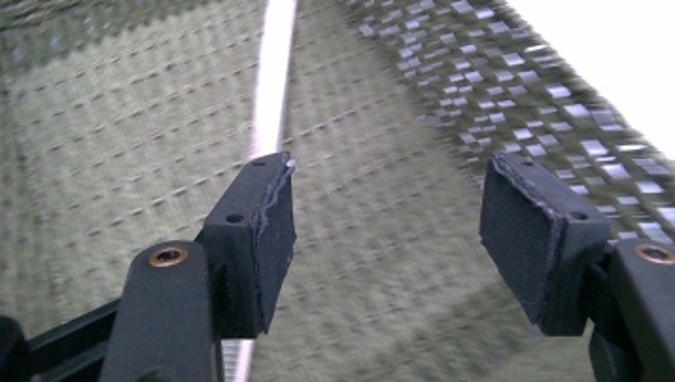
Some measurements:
I'd like to know the distance between the surface at (615, 354) and the surface at (488, 235). Answer in cm. Return JSON.
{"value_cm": 4.4}

Give me the range from the camera to the surface at (615, 267). Answer in cm. Return JSON.
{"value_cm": 6.6}

How far back from the lens is the surface at (104, 218)? Answer in cm. Return JSON.
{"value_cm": 26.3}

What's the camera's distance to the surface at (615, 354)? Answer in cm. Return JSON.
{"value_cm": 6.5}

